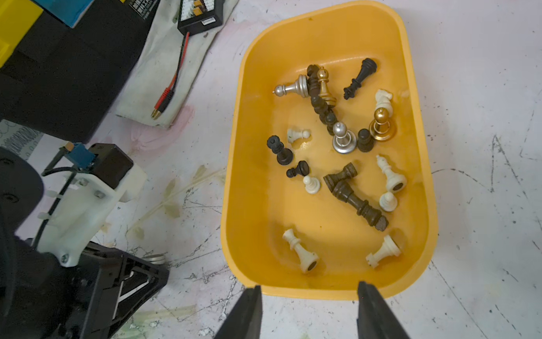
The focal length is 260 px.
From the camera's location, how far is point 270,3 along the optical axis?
38.6cm

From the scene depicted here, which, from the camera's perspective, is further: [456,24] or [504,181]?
[456,24]

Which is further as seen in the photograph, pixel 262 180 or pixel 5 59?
pixel 5 59

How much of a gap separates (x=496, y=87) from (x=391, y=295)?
8.33 inches

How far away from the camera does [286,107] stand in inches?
12.27

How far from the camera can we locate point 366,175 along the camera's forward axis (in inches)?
9.80

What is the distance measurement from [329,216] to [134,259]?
0.183 meters

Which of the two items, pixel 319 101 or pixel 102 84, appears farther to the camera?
pixel 102 84

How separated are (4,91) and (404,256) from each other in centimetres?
46.8

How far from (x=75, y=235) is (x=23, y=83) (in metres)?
0.246

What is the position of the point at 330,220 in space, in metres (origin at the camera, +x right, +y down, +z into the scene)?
(0.059, 0.045, 0.252)

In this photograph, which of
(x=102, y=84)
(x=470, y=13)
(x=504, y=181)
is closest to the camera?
(x=504, y=181)

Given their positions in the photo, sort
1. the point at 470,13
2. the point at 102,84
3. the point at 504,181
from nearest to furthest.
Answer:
the point at 504,181
the point at 470,13
the point at 102,84

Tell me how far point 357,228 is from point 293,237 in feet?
0.200

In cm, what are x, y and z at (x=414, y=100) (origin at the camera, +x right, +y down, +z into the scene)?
(11.1, -4.9, 18.7)

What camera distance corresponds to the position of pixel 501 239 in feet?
0.626

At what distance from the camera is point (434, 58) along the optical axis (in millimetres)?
255

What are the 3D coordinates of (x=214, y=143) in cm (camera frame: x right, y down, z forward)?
(-6.9, -3.2, 34.6)

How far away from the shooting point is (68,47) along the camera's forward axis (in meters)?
0.381

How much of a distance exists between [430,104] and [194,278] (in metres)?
0.298

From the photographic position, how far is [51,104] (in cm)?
39.4

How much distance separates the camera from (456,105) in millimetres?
233

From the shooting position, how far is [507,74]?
220 mm
